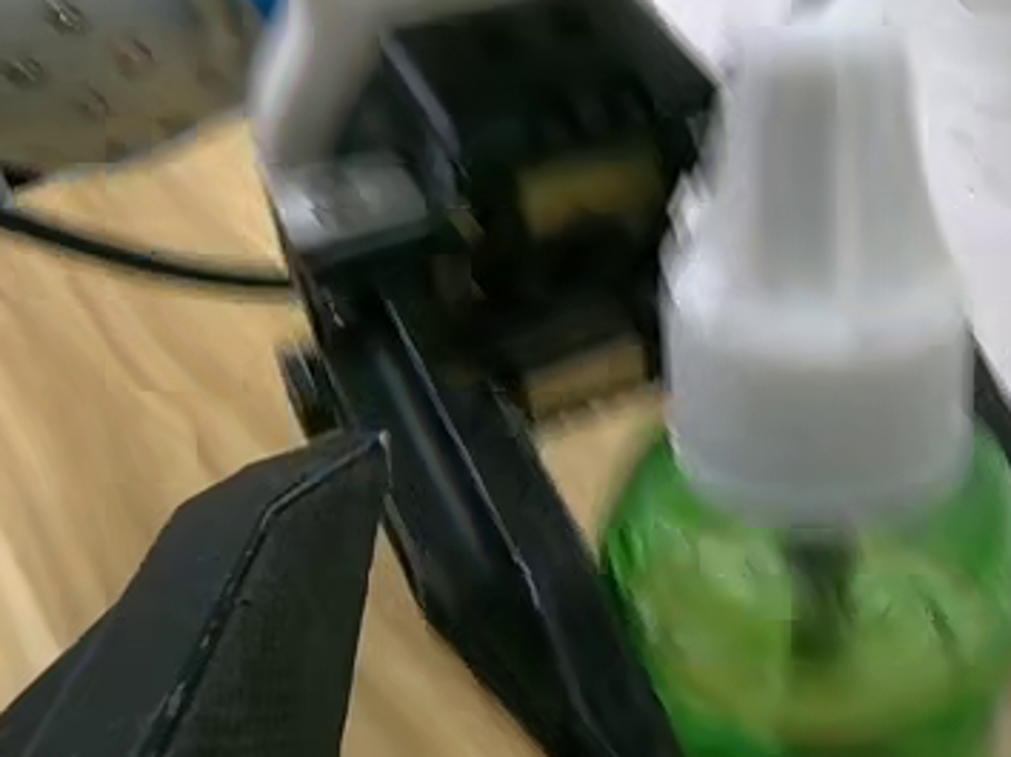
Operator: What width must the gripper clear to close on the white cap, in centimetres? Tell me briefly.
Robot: I'd estimate 2.5cm.
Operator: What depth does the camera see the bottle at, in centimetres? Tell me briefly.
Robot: Around 10.1cm.
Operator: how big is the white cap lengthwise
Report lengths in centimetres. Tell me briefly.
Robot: 4.3cm or so.
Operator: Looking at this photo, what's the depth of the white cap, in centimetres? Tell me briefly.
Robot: Approximately 9.2cm.
